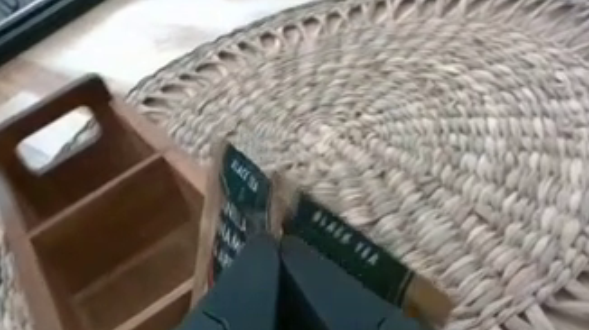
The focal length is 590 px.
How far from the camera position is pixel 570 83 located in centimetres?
28.1

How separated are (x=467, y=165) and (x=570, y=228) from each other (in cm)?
5.0

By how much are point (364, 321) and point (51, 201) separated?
0.836ft

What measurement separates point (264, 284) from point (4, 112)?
0.465 meters

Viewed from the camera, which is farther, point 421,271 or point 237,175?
point 421,271

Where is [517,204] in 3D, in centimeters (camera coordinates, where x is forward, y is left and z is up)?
(23.2, -8.2, -1.5)

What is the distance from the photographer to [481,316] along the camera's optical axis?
0.653 ft

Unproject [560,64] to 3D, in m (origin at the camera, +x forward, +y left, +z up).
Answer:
(0.295, -0.125, 0.048)

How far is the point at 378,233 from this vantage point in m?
0.239

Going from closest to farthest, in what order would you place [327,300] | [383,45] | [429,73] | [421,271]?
[327,300] → [421,271] → [429,73] → [383,45]

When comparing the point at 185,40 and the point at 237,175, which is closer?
the point at 237,175

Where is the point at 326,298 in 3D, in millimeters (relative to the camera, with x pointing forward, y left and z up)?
(80, -4, -18)

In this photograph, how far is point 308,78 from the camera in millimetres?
356

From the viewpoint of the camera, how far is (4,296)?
275mm

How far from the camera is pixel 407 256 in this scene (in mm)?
226

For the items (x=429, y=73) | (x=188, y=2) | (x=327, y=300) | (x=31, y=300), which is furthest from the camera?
(x=188, y=2)

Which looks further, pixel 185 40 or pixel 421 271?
pixel 185 40

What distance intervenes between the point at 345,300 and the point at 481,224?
0.530 feet

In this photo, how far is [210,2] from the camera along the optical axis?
531 millimetres

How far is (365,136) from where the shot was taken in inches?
11.44

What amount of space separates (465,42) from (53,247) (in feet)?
0.790

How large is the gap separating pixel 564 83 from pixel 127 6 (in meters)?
0.458

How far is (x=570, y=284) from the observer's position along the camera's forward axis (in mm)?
201
